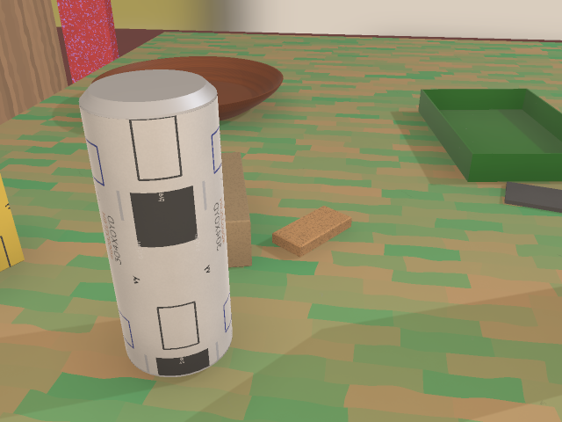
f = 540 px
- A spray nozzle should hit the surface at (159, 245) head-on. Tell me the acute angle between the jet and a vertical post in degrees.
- Approx. 90 deg.
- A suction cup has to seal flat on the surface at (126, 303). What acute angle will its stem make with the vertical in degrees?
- Approx. 90 deg.
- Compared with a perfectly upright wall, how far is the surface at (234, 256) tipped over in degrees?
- Approx. 0 deg.
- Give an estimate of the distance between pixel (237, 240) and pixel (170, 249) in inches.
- Approx. 4 inches.
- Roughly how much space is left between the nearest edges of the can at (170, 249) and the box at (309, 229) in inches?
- Approx. 3 inches.
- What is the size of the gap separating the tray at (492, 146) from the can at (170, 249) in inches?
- Approx. 10 inches.
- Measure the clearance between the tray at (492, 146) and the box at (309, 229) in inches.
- Approx. 5 inches.
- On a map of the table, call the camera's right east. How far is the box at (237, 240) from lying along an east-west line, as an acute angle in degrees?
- Approx. 83 deg.
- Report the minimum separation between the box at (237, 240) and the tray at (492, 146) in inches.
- Approx. 7 inches.
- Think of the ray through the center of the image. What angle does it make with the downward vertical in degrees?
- Approx. 61 deg.
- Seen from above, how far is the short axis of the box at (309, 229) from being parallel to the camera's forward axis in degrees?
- Approx. 46 deg.
